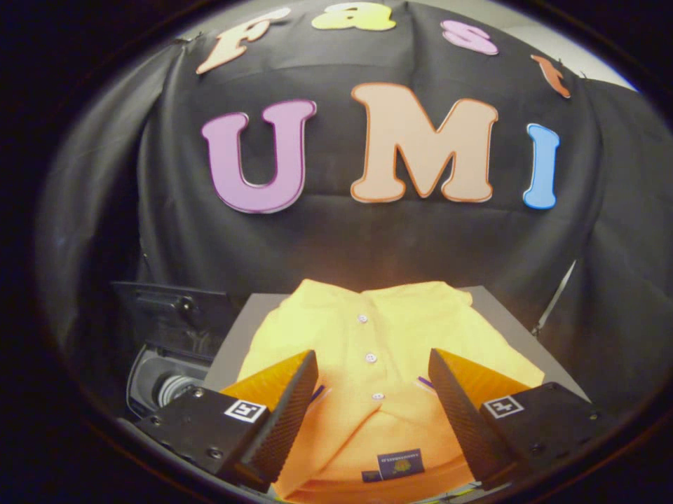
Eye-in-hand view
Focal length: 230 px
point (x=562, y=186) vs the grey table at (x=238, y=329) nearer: The grey table at (x=238, y=329).
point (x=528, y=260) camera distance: 20 in.
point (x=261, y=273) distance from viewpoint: 23 in.
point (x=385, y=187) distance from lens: 18 in.
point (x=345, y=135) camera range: 16 in.
